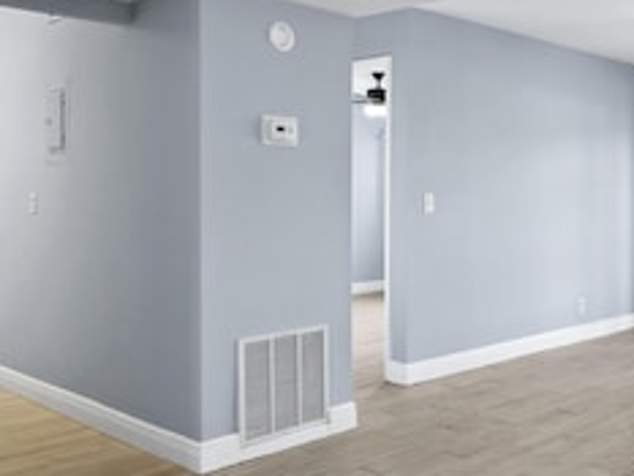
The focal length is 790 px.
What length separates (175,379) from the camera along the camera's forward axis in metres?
4.26

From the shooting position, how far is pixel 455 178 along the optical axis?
5548 mm

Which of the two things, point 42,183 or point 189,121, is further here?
point 42,183

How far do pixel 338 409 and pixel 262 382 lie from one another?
0.53 meters

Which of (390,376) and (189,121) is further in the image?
(390,376)

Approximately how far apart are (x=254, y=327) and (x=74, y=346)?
1361 mm

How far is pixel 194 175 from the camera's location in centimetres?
404

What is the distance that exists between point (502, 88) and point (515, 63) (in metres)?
0.27

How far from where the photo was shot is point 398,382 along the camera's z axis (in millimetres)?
5463

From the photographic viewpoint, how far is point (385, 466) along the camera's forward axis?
389 cm

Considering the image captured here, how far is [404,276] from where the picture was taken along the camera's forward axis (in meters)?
5.41

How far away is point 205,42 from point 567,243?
3682mm

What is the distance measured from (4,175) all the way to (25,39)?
35.4 inches

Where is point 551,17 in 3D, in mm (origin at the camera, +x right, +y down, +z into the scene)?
(1631, -1551, 5257)

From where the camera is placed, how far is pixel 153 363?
14.5 ft

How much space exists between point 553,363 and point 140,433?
292 centimetres

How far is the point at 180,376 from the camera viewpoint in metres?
4.22

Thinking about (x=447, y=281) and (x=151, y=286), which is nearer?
(x=151, y=286)

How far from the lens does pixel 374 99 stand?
27.5 ft

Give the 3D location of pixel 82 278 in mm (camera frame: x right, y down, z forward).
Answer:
(-1242, 221, 4950)

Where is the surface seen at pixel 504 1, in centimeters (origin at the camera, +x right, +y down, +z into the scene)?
(120, -152, 488)
